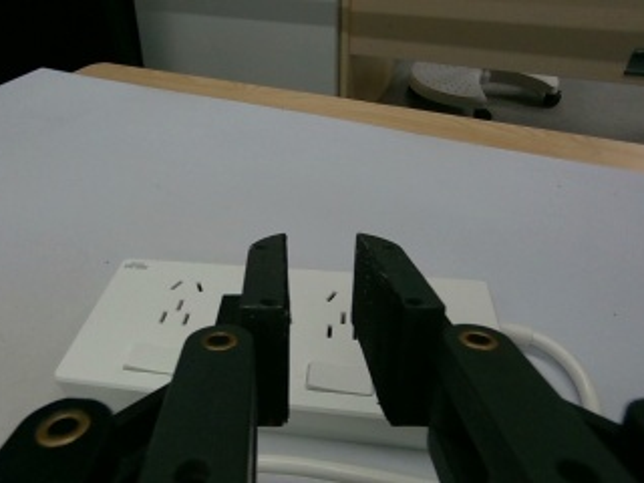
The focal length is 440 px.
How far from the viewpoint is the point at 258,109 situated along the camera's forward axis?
47.7cm

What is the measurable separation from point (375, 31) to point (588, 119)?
3.056 ft

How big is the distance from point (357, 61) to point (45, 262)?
1.436 meters

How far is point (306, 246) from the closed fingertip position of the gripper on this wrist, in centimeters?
19.2

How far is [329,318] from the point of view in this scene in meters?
0.226

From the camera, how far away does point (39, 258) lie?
293 mm

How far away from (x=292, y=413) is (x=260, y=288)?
129 mm

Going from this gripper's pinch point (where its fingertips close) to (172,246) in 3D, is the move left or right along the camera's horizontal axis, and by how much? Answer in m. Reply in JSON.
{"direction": "left", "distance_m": 0.106}

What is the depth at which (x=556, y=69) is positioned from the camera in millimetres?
1301

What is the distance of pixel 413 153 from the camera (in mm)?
400

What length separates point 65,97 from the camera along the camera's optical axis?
0.518m

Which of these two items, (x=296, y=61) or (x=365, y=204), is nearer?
(x=365, y=204)

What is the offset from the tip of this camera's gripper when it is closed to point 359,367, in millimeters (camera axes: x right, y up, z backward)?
(18, -51, -90)

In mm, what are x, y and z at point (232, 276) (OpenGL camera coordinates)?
(-52, -20, -247)

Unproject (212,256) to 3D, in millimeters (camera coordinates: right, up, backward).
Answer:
(-76, -10, -295)

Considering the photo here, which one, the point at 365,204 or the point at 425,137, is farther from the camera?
the point at 425,137

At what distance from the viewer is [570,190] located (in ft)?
1.168

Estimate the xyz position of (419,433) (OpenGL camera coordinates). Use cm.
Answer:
(4.2, -8.3, -19.3)

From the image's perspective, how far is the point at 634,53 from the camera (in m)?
1.218

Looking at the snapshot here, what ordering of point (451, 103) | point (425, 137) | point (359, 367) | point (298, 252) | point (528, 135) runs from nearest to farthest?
point (359, 367)
point (298, 252)
point (425, 137)
point (528, 135)
point (451, 103)

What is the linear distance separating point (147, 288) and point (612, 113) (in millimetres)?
2027

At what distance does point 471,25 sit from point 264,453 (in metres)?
1.398

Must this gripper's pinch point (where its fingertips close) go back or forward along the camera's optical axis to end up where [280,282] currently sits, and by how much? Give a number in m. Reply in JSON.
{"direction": "back", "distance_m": 0.029}

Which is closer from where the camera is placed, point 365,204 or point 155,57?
point 365,204

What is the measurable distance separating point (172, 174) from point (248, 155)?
71mm

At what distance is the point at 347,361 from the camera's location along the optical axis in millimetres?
207

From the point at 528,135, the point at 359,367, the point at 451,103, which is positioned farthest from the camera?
the point at 451,103
